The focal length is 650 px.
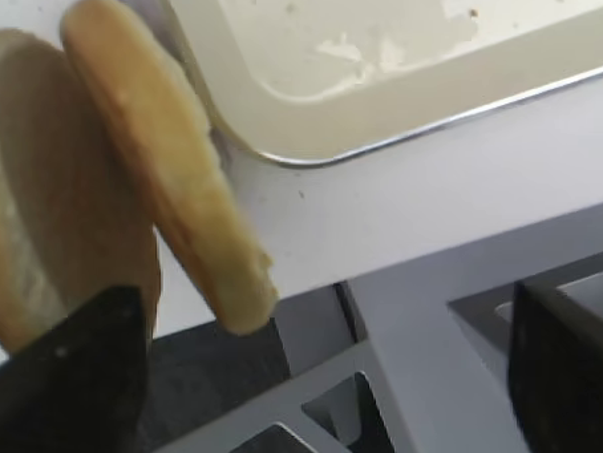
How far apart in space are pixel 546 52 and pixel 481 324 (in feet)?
0.928

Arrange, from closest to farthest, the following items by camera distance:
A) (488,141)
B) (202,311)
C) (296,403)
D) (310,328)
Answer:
(488,141) < (202,311) < (296,403) < (310,328)

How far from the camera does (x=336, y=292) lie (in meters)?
0.597

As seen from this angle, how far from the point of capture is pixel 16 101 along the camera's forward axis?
0.137 meters

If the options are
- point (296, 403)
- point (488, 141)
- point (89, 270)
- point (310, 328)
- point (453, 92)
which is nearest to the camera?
point (89, 270)

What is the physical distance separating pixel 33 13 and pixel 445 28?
121 millimetres

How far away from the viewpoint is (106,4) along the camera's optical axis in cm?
14.1

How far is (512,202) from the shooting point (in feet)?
0.747

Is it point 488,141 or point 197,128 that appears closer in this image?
point 197,128

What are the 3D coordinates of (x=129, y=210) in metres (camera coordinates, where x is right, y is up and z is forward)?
(-0.048, 0.005, 0.184)

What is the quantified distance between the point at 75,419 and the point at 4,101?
7.0 cm

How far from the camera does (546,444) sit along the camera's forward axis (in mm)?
106

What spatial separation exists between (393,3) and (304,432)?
0.827 feet

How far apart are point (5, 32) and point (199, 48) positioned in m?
0.050

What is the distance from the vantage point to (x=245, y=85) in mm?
195

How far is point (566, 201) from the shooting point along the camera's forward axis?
228 mm

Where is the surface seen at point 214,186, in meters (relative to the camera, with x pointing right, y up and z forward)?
(-0.017, 0.008, 0.126)

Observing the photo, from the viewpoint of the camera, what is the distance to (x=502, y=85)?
0.183m

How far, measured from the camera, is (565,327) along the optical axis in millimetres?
97

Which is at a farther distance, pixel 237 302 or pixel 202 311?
pixel 202 311

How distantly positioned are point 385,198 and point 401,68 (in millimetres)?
48

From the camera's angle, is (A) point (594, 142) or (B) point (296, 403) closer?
(A) point (594, 142)

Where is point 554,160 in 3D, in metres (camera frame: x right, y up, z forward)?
(0.086, 0.023, 0.219)
